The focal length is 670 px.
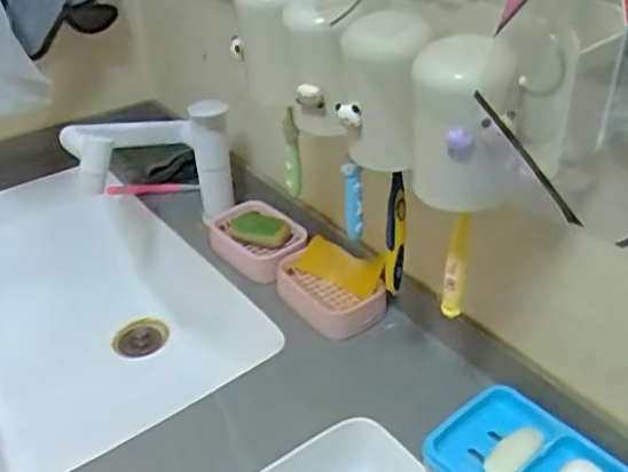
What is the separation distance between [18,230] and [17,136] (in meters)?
0.148

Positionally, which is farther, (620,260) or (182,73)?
(182,73)

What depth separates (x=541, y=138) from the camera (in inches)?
17.18

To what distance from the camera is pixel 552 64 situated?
0.419 m

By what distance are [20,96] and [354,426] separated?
1.938ft

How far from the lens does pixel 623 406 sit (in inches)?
22.88

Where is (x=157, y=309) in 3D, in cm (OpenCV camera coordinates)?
(-22.6, 10.7, 96.5)

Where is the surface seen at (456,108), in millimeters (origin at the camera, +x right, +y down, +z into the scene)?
(87, -78, 407)

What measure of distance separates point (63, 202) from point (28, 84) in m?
0.210

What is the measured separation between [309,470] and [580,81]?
414mm

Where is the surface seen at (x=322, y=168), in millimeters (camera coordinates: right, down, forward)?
(10, -75, 751)

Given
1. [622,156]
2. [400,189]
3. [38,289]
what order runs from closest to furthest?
[622,156] → [400,189] → [38,289]

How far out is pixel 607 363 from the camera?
0.581 metres

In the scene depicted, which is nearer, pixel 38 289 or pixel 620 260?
pixel 620 260

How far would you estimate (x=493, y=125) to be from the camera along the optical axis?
1.296 feet

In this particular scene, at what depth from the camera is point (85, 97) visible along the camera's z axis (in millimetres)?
1024

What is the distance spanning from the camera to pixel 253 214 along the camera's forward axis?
878mm

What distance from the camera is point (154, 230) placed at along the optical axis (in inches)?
37.94

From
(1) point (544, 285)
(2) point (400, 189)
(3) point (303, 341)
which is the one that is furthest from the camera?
(3) point (303, 341)

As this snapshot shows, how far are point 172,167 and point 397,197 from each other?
20.62 inches

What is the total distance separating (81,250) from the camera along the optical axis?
3.239 ft

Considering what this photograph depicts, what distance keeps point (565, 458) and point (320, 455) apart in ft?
0.714

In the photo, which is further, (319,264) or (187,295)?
(187,295)
